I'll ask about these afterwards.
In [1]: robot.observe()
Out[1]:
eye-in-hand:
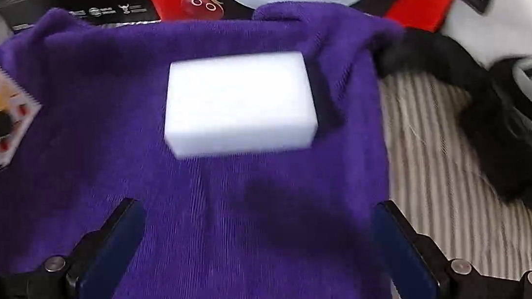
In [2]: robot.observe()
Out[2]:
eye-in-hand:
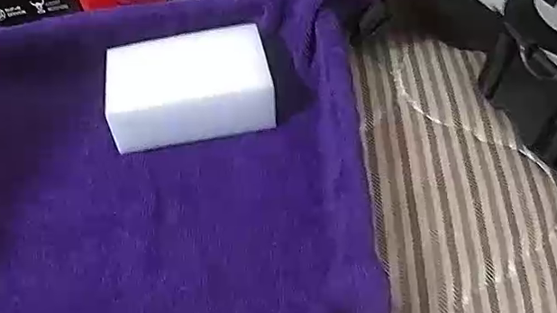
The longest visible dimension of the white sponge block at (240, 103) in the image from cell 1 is 81 mm.
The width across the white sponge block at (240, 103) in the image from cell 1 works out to 57 mm.
